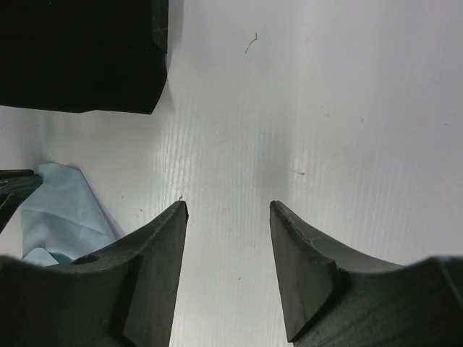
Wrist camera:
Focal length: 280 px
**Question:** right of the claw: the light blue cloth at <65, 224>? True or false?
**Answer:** False

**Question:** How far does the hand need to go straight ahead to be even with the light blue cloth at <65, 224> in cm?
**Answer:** 5.0cm

